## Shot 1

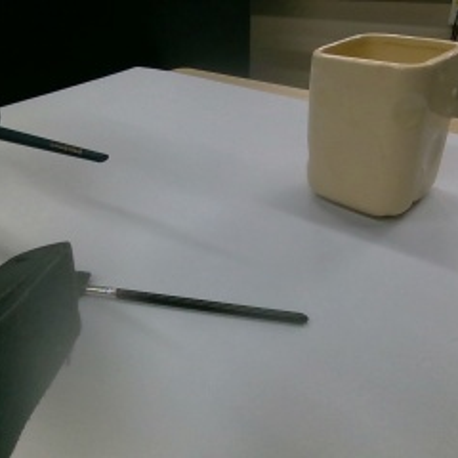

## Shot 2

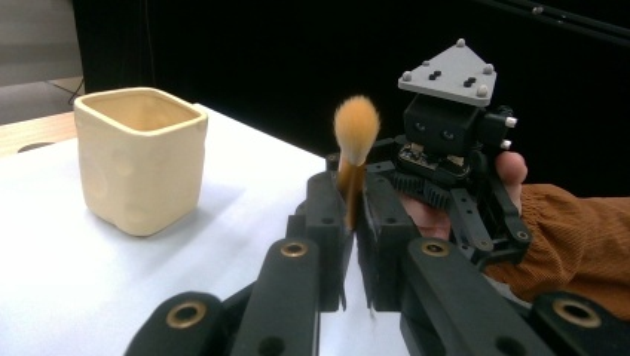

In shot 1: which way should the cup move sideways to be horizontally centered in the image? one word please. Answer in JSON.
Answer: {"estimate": "left"}
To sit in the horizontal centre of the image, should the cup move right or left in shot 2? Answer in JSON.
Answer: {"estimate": "right"}
